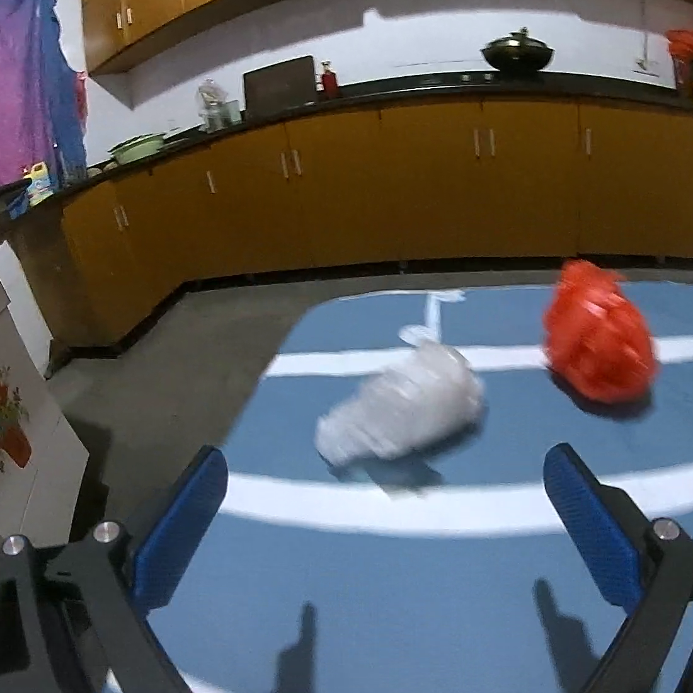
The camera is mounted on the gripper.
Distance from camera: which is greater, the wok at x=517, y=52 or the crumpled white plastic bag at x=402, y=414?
The wok sits farther back.
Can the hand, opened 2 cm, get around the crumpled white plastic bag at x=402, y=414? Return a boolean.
False
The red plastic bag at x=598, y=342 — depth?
That's 21 cm.
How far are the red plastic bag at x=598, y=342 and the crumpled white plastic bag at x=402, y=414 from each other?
Roughly 13 cm in a straight line.
